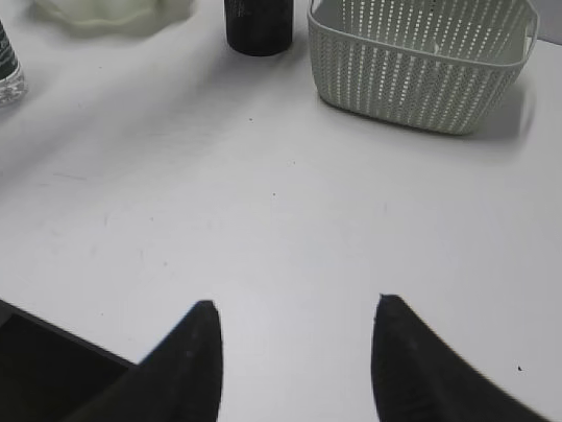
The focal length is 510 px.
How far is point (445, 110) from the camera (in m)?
0.485
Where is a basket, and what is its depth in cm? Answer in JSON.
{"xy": [430, 65], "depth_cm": 44.8}
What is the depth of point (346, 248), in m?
0.419
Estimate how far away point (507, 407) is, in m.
0.077
